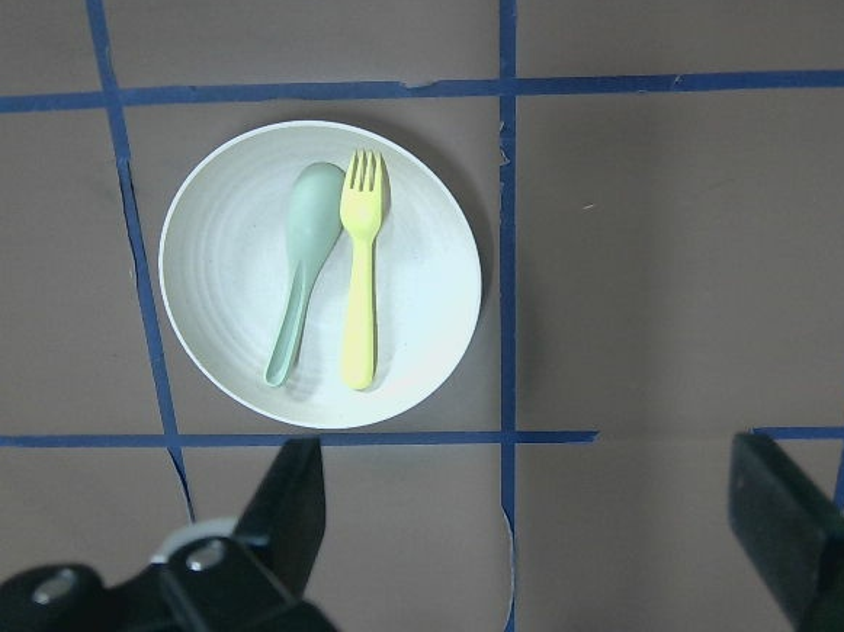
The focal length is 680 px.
Compared with the jaws, the spoon near 314,225 is off to the left.
Along the gripper's pointing direction, the spoon near 314,225 lies ahead of the fingertips by 26.2 cm.
